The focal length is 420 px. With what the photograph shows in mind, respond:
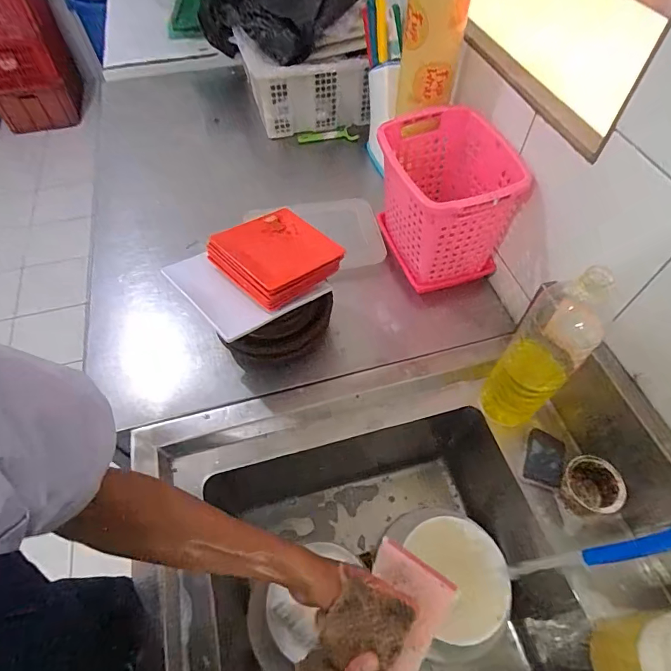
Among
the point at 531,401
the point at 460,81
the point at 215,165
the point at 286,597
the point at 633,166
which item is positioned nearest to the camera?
the point at 633,166

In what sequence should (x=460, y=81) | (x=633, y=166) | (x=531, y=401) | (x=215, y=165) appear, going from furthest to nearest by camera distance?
(x=215, y=165)
(x=460, y=81)
(x=531, y=401)
(x=633, y=166)

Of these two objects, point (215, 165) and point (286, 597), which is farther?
point (215, 165)

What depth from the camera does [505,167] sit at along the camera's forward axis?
2.267 feet

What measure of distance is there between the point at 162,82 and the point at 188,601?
1.38 metres

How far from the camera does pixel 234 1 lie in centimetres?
106.8

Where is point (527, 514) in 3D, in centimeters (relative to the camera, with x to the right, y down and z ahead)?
(36.1, 33.6, 79.5)

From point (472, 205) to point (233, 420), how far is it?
0.49 meters

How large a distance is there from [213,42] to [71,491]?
54.65 inches

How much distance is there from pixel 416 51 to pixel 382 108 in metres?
0.31

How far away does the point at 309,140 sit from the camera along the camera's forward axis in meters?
1.12

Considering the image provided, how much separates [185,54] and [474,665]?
5.374 feet

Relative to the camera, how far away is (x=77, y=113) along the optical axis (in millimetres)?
2223

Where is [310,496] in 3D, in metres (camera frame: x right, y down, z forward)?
(-0.051, 0.324, 0.853)

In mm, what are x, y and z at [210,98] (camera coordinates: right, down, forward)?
(-363, -690, 1231)

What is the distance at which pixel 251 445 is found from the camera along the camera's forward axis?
66.5cm

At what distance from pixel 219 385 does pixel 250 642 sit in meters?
0.43

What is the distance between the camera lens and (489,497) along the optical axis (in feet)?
2.72

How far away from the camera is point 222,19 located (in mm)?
1165

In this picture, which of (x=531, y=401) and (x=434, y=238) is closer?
(x=531, y=401)

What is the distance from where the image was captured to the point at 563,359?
1.726ft

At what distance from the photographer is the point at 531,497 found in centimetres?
62.1

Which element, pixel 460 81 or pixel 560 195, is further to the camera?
pixel 460 81
